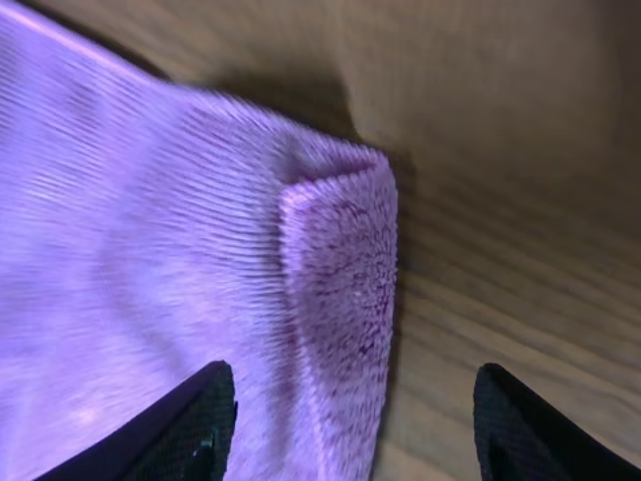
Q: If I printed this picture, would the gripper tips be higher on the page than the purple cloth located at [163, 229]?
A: No
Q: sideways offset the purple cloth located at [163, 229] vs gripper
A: Left 2.3 inches
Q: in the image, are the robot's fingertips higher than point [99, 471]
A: Yes
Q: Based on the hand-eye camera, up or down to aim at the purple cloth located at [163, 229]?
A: Up
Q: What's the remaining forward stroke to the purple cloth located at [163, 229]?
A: 2.1 inches
